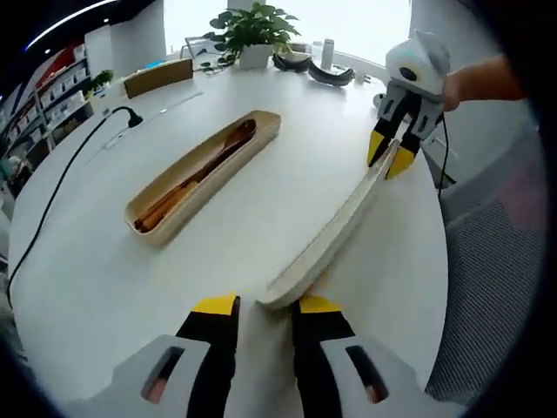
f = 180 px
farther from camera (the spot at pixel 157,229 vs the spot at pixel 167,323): spot at pixel 157,229
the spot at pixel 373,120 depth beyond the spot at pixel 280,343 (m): 0.251
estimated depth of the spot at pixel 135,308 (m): 0.104
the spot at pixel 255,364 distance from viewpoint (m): 0.093
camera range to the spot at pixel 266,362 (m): 0.095
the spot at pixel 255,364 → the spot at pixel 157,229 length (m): 0.130
